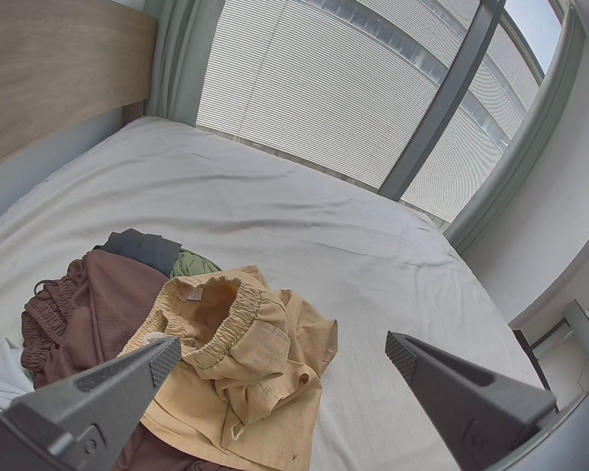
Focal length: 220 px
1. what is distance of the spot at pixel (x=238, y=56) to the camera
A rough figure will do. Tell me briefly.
Roughly 89 cm.
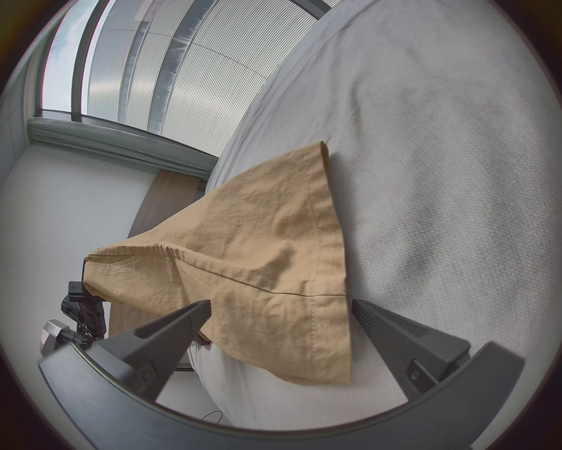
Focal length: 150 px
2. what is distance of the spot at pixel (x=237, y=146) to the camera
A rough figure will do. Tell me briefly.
Roughly 58 cm.
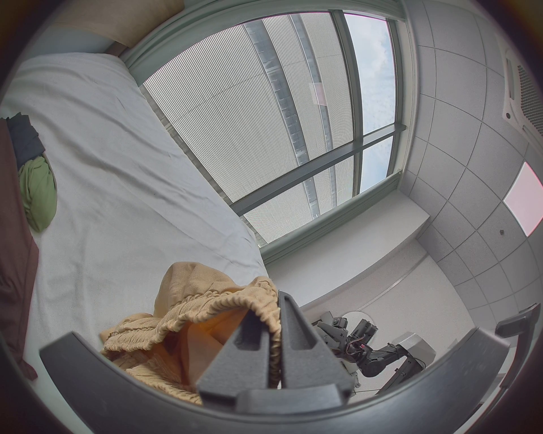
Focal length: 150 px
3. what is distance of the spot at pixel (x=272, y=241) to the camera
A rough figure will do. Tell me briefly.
Roughly 201 cm.
